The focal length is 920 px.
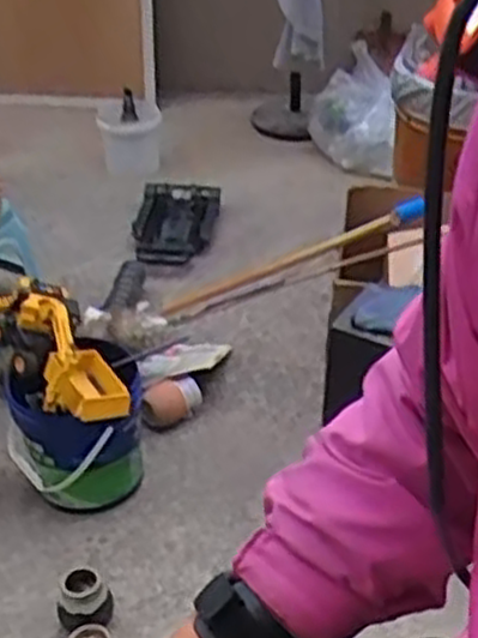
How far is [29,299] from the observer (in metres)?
1.822

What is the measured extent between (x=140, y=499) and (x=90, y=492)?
0.119m

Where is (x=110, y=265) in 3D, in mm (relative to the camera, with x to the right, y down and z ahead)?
(-388, -158, 2851)

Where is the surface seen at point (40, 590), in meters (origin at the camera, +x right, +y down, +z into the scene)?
(-0.381, 0.520, 1.745)

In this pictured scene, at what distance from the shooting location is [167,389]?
2.066 meters

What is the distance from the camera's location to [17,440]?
187.9cm

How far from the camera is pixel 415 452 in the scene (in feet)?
1.406

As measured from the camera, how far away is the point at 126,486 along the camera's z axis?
1.914 m

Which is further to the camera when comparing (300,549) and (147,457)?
(147,457)

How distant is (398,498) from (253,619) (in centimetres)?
9.5

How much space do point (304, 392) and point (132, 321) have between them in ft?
1.425

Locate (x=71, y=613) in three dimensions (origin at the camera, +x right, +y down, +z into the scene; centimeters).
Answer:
(-28.8, 50.5, 155.9)

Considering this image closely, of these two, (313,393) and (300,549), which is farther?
(313,393)

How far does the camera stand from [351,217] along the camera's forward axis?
201.5 centimetres

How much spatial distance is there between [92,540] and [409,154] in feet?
4.025

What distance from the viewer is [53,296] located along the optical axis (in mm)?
1863

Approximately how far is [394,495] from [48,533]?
5.013 ft

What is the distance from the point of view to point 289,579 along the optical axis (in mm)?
445

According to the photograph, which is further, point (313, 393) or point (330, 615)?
point (313, 393)

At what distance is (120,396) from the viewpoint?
1771mm

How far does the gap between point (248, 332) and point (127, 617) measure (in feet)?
3.061
